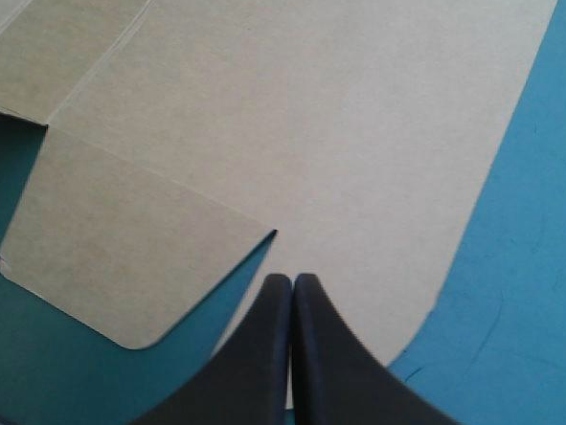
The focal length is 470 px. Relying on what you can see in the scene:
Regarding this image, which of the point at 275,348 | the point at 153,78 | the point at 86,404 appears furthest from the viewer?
the point at 153,78

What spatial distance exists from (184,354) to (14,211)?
140 mm

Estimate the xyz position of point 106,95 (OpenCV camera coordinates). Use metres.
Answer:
(-0.121, -0.081, 0.323)

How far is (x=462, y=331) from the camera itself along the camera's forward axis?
0.835ft

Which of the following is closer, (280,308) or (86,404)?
(280,308)

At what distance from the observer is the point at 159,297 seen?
268 mm

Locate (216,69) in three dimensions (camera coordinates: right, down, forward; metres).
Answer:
(-0.046, -0.101, 0.328)

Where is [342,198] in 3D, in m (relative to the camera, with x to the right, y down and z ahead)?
(0.036, -0.008, 0.286)

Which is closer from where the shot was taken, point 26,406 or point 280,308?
point 280,308

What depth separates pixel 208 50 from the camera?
0.335 m

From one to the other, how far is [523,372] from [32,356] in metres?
0.256

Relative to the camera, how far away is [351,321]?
258 millimetres

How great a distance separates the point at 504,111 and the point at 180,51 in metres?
0.225

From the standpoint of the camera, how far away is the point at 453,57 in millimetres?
324

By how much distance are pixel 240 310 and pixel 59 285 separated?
0.104m

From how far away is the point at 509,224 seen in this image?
0.904 ft

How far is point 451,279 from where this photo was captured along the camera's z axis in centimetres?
26.5

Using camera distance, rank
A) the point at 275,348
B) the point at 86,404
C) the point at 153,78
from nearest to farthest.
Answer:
the point at 275,348 → the point at 86,404 → the point at 153,78

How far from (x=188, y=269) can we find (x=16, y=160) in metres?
0.139

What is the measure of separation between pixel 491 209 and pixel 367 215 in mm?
73

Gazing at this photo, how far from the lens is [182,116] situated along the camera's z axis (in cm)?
31.5

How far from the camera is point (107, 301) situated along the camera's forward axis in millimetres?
269

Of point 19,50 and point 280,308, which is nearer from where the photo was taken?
point 280,308
